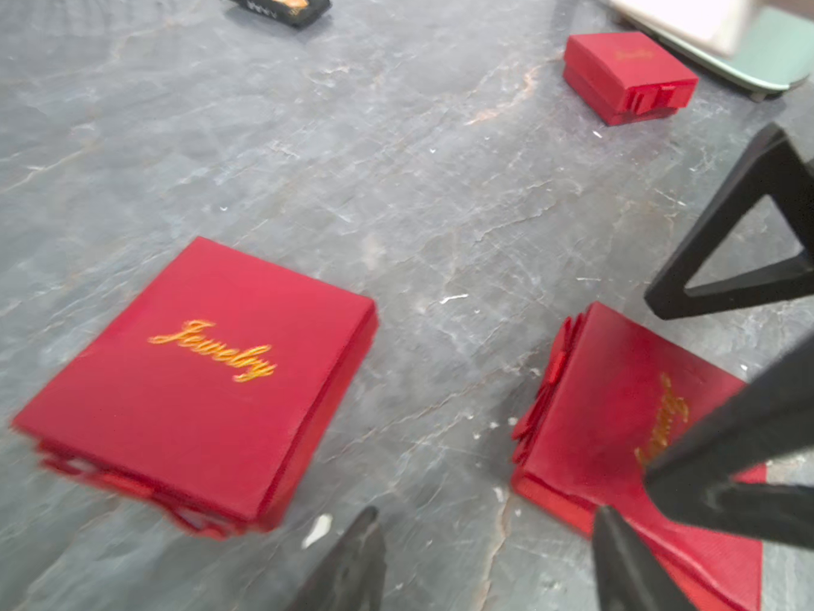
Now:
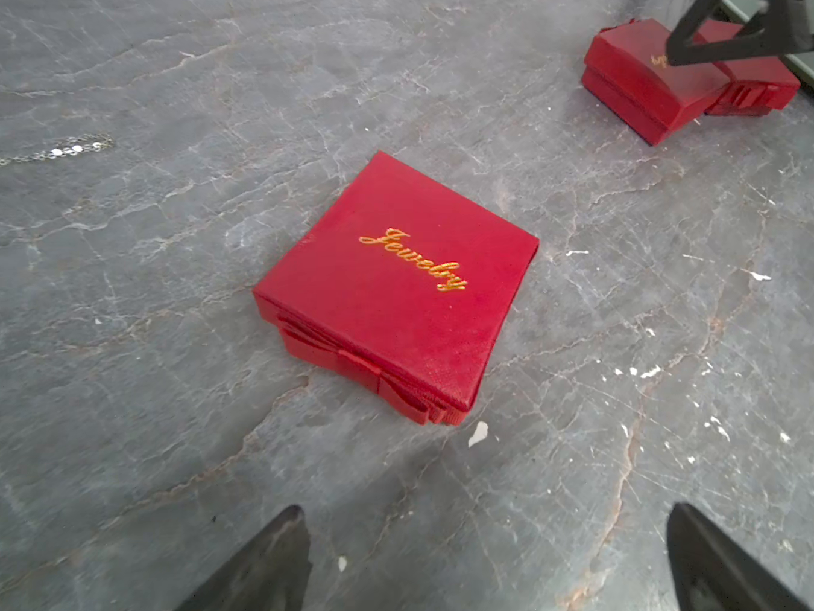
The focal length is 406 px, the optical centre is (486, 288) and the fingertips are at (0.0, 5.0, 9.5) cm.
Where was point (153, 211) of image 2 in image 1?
out of view
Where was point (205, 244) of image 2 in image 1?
[19, 366]
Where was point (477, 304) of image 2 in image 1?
[284, 390]
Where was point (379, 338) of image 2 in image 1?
[154, 453]
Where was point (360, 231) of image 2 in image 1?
[152, 331]
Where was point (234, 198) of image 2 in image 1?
[62, 310]
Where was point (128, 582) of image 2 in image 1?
out of view
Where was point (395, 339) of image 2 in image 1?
[174, 450]
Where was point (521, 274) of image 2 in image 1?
[351, 342]
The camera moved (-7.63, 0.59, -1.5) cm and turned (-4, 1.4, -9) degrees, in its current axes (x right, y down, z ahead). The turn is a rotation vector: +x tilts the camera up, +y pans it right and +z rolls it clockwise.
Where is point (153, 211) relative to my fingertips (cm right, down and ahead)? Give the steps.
Match in image 1: out of view, so can't triangulate
Estimated depth ≈ 18.2 cm
Right of the camera ≈ -15.0 cm
Down from the camera ≈ -3.3 cm
From the fingertips = (right, down, depth) - fingertips = (-15.0, -3.3, 18.2) - (0.0, 5.0, 9.5) = (-15.0, -8.3, 8.7) cm
Is that point where the fingertips would close? no
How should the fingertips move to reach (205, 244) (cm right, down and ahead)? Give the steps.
Match in image 1: (19, 366)
Lens distortion: small
With the camera's turn undone = (19, 366) rotated by (4, -1.4, 9) degrees = (-7, 263)
Disparity in x = -7 - 205 = -212 px
Pixels from centre = -7 - 486 = -493 px
Depth = (focal length × move right - pixels from centre × move ahead) / disparity = (406 × (-7.63) - (-493) × (-1.5)) / (-212) = (-3097.78 - 739.5) / (-212) = -3837.28 / (-212) = 18.1 cm
Right of the camera = (x - centre x) × depth / focal length = (205 - 486) × 18.1 / 406 = -12.5 cm
Down from the camera = (y - centre y) × depth / focal length = (244 - 288) × 18.1 / 406 = -2.0 cm
From the fingertips = (right, down, depth) - fingertips = (-12.5, -2.0, 18.1) - (0.0, 5.0, 9.5) = (-12.5, -7.0, 8.6) cm
Is that point where the fingertips would close? no
